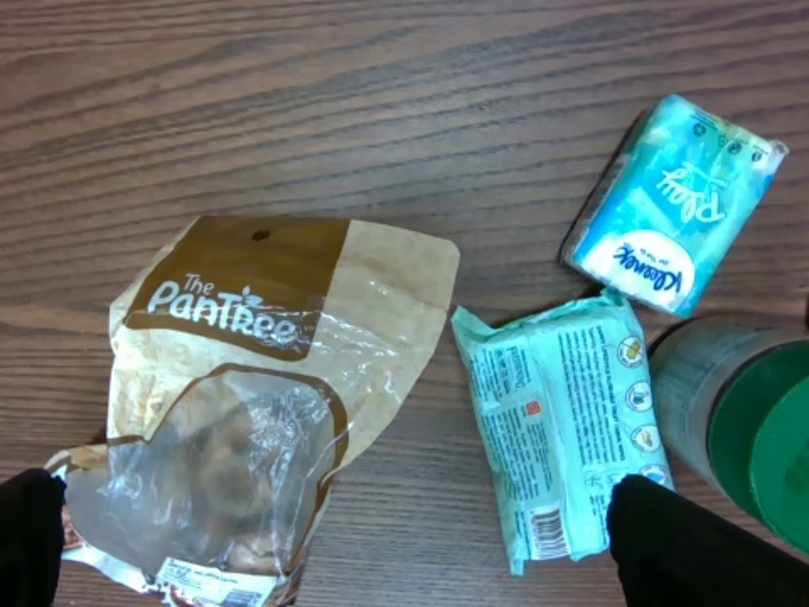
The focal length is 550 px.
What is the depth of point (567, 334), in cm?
21.7
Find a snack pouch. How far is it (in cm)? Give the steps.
Location: (280, 312)
Opposite edges: (112, 345), (367, 445)
Apparent size = √((367 − 112)² + (445 − 345)²) = 274 px
Physical size ≈ 10.8 cm
Depth = focal length × physical size ÷ apparent size = 550 × 10.8 ÷ 274 = 21.7 cm
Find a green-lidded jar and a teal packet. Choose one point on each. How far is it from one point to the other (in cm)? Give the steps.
Green-lidded jar: at (771, 395), depth ≈ 16.5 cm
Teal packet: at (558, 370), depth ≈ 22.1 cm
Difference in the image plane ≈ 4.4 cm
Depth difference = 22.1 − 16.5 = 5.6 cm
Distance = √(difference in the image plane² + depth difference²) = √(4.4² + 5.6²) = 7.1 cm
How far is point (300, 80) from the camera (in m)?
0.246
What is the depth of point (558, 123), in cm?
23.7
